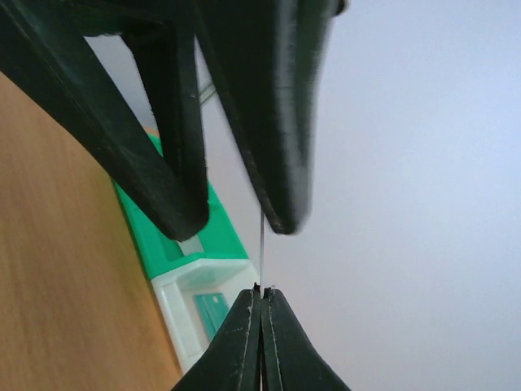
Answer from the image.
Laterally, the teal card at <213, 309> lies away from the gripper tips by 2.9 in left.
Counting only the direction the gripper points, the teal card at <213, 309> is ahead of the jaw tips by 11.9 in.
